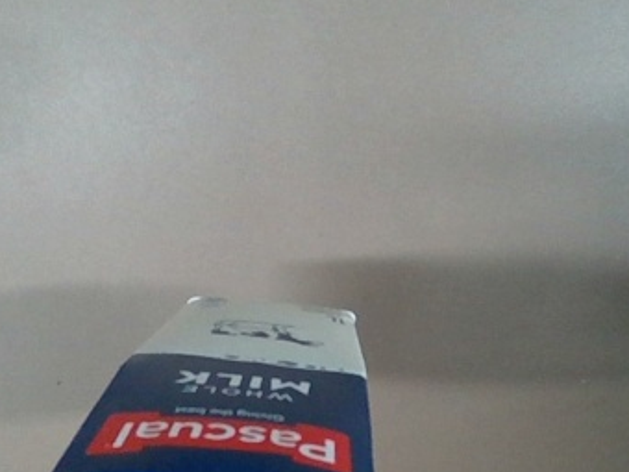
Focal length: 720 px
> How far away from the viewer does the spot at [189, 111] sit? Report lengths in centimetres. Format: JSON
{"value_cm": 45.0}
> what's the real distance the spot at [330, 60] to the spot at [481, 308]
Report lengths in centimetres. Format: JSON
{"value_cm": 18.4}
> Camera distance of the spot at [211, 174]? Report lengths in centimetres. Format: JSON
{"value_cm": 45.7}
> I need the actual distance from the spot at [189, 111] to the spot at [287, 278], not the on-screen one. Report lengths in centimetres. Format: JSON
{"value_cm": 12.2}
> What depth does the camera see the spot at [287, 278] at? Report lengths in centimetres. Format: JSON
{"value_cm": 46.8}
